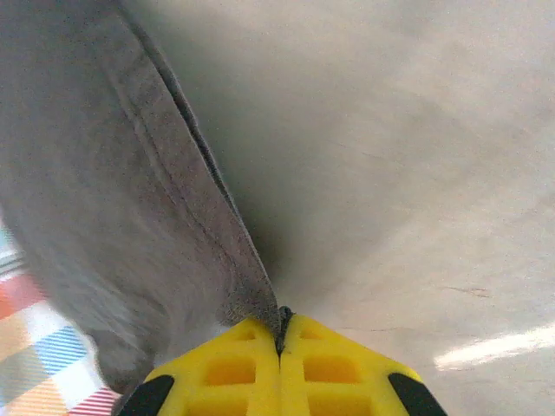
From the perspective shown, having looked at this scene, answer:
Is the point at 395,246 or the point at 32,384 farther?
the point at 32,384

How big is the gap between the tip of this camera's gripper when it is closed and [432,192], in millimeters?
103

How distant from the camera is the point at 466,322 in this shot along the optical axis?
0.537ft

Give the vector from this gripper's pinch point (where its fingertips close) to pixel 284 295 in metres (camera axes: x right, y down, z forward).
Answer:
(0.006, 0.027, 0.153)

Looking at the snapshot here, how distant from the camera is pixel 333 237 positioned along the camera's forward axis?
0.199 m

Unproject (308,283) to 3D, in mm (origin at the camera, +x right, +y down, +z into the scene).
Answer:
(23, 50, 226)

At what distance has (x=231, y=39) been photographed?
0.200 meters

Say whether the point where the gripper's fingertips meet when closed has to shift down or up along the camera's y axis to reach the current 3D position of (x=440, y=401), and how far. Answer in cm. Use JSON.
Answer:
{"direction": "down", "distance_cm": 7.3}

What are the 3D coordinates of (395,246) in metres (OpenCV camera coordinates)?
(0.063, 0.019, 0.175)

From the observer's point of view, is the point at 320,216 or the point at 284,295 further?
the point at 284,295

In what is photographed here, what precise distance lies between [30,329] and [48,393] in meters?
0.147

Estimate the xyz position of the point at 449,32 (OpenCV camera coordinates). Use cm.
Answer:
(6.8, -6.8, 13.0)

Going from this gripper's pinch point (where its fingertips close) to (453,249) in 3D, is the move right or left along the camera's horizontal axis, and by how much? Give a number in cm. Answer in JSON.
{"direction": "right", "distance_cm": 8.2}

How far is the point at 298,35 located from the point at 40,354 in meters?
0.906

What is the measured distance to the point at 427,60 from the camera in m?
0.138

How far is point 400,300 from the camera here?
18.4 centimetres

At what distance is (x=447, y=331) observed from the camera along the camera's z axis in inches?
6.75

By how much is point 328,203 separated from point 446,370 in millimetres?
109

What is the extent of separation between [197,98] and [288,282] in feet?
0.472

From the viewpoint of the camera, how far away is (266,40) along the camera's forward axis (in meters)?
0.184

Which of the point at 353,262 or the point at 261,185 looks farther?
the point at 261,185

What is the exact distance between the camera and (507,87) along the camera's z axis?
4.87 inches

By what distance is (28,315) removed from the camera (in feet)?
2.587

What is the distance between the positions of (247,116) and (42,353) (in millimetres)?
848

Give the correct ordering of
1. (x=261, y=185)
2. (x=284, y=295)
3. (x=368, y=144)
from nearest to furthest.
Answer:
(x=368, y=144) → (x=261, y=185) → (x=284, y=295)

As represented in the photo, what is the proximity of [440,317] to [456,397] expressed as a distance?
4.9cm

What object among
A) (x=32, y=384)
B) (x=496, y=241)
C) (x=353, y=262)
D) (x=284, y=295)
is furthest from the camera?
(x=32, y=384)
